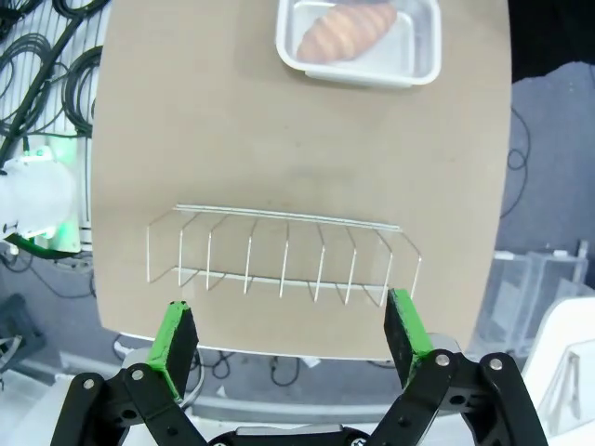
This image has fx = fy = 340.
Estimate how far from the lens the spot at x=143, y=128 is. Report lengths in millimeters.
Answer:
The camera is 408 mm from the spot at x=143, y=128.
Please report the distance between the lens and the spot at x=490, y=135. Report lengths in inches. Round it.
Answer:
I'd say 16 in.
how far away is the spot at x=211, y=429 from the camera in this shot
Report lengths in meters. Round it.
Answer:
I'd say 1.41 m.
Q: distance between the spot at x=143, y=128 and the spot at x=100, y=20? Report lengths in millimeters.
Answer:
About 329 mm, straight-line.
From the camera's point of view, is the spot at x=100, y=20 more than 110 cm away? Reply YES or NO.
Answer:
NO
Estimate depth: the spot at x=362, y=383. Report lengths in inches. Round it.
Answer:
Estimated at 60 in.
